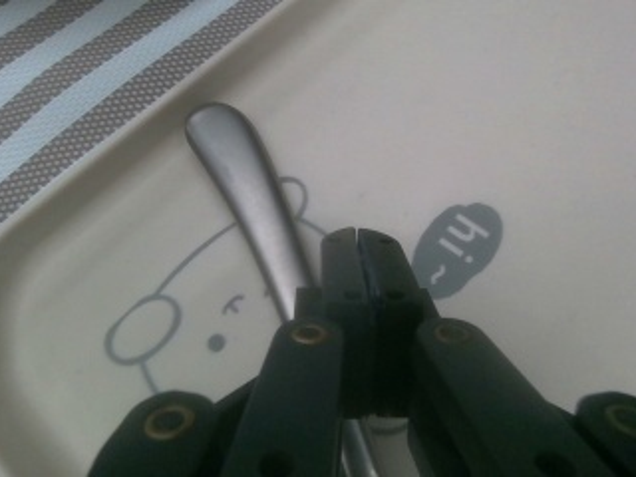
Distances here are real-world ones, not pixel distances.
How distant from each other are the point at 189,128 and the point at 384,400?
90 mm

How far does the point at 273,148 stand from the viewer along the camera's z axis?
126 millimetres

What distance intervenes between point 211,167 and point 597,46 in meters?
0.126

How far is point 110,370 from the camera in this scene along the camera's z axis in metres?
0.109

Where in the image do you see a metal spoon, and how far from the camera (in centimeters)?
(239, 187), 11.8 centimeters

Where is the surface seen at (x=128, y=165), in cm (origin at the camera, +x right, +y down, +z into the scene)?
(-5.3, -2.0, 12.0)

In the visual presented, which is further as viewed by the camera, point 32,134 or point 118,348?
point 32,134

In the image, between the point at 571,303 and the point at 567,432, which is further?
the point at 571,303

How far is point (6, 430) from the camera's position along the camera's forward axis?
10.0 centimetres

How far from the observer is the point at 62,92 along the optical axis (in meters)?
0.134

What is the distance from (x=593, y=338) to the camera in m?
0.113

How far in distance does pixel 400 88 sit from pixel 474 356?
92 mm

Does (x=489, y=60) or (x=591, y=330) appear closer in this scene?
(x=591, y=330)

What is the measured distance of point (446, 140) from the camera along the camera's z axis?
0.417 feet

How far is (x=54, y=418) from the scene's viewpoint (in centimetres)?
10.5

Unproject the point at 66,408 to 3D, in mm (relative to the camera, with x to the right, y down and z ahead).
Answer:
(-63, 42, 106)

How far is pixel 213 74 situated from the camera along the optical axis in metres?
0.124
